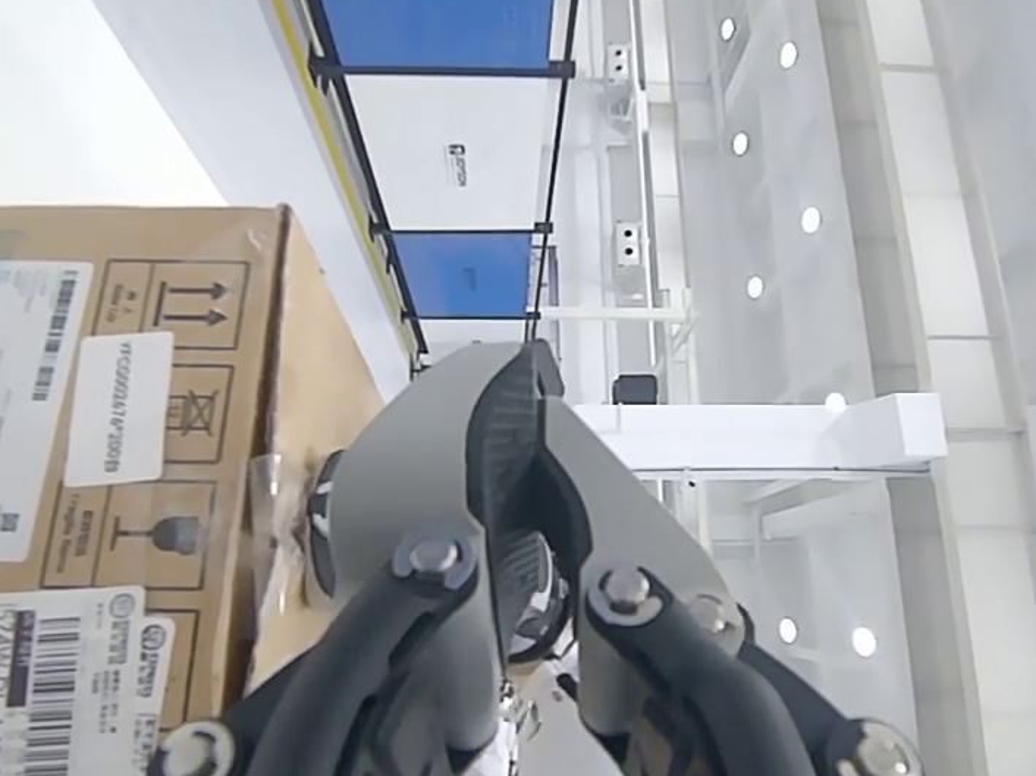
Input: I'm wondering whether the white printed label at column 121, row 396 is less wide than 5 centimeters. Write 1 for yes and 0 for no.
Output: 1
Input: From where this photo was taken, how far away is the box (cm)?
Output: Around 20.6 centimeters
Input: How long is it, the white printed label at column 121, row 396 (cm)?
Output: Around 4.7 centimeters
